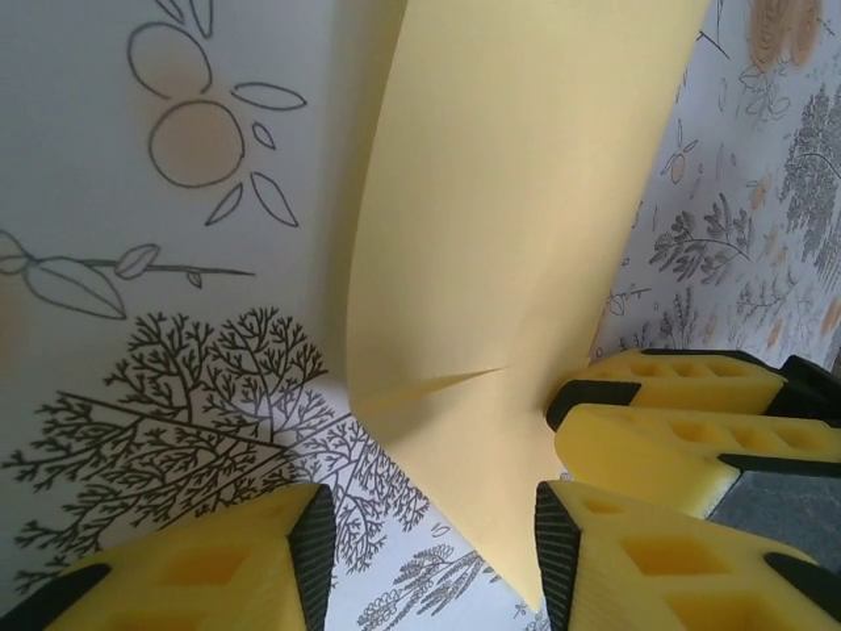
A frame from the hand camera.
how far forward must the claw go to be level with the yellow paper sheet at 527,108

0.046 meters

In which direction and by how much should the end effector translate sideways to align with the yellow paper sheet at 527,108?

Right 0.019 meters

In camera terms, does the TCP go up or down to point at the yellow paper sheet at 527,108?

Up

